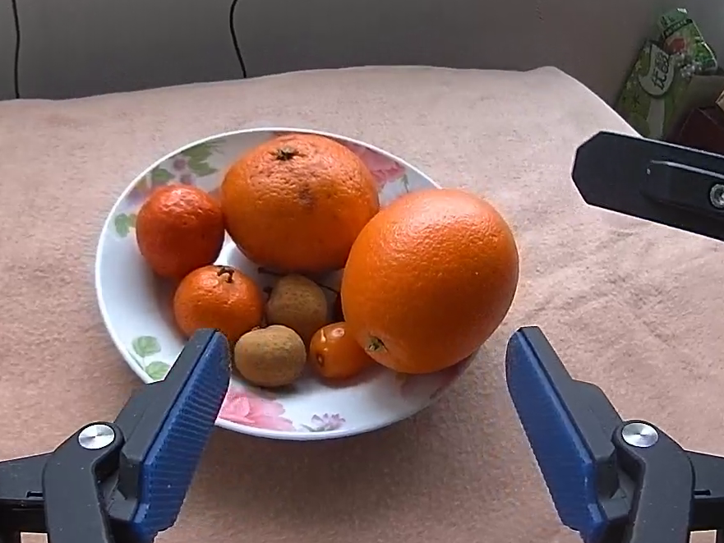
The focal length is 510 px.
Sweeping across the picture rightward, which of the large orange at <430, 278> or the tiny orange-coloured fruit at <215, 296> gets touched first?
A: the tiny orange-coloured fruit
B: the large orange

A

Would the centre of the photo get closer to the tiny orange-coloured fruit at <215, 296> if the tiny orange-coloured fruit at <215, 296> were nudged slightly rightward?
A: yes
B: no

A

